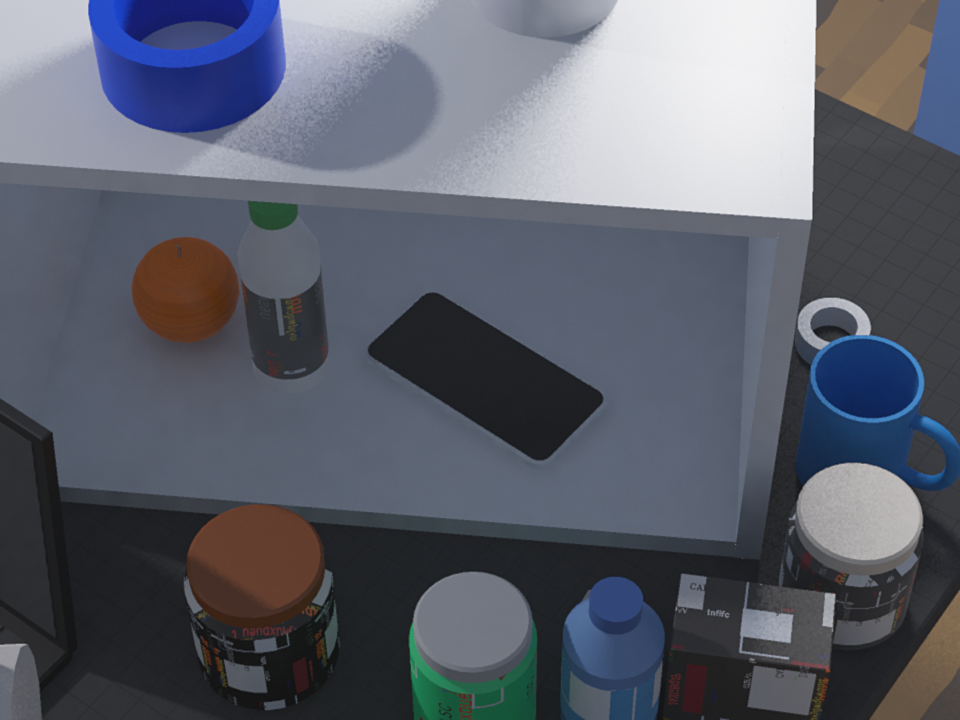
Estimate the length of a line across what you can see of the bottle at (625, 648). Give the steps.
Physical size ≈ 5.7 cm
Endpoints: (562, 647), (663, 650)
Apparent size = √((663 - 562)² + (650 - 647)²) = 101 px
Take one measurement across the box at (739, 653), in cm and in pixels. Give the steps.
Physical size ≈ 9.0 cm
Endpoints: (670, 646), (830, 664)
Apparent size = √((830 - 670)² + (664 - 646)²) = 161 px
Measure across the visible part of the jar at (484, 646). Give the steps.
Physical size ≈ 7.1 cm
Endpoints: (410, 646), (536, 646)
Apparent size = 536 - 410 = 126 px
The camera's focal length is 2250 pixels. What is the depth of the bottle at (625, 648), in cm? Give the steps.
Depth = focal length · physical size / apparent size = 2250 · 5.7 / 101 = 127.0 cm
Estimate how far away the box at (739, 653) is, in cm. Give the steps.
Depth = focal length · physical size / apparent size = 2250 · 9.0 / 161 = 125.8 cm
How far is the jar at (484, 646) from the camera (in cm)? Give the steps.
Depth = focal length · physical size / apparent size = 2250 · 7.1 / 126 = 126.8 cm
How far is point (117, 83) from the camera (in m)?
1.21
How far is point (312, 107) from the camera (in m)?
1.23
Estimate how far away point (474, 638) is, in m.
1.25
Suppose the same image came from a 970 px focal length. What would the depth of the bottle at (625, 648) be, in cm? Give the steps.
Depth = focal length · physical size / apparent size = 970 · 5.7 / 101 = 54.7 cm
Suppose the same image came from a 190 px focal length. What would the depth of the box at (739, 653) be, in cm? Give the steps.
Depth = focal length · physical size / apparent size = 190 · 9.0 / 161 = 10.6 cm
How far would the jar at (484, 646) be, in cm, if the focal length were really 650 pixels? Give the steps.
Depth = focal length · physical size / apparent size = 650 · 7.1 / 126 = 36.6 cm
